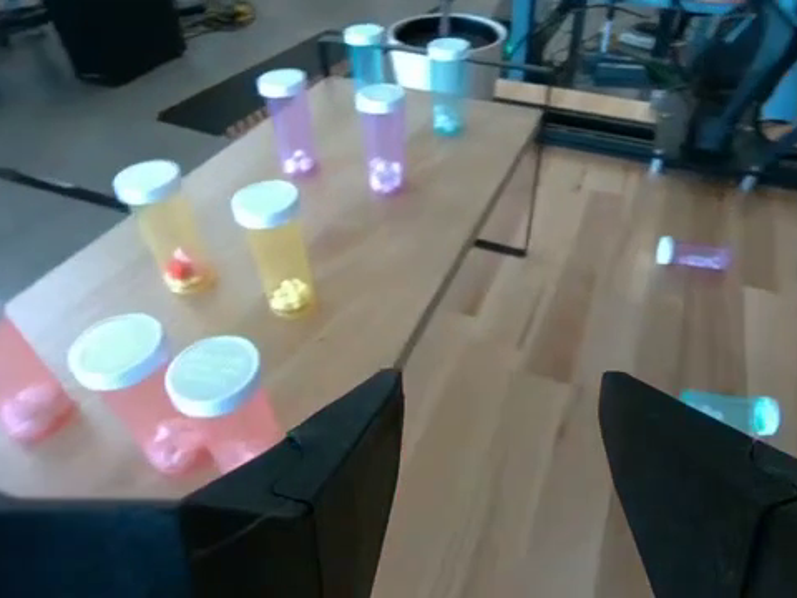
How far away from the fingertips is the white cap near <118, 351>?
approx. 12.7 cm
Are my fingertips within 39 cm of the yellow bottle near <266, 200>? Write 1 for yes and 0 for no.
1
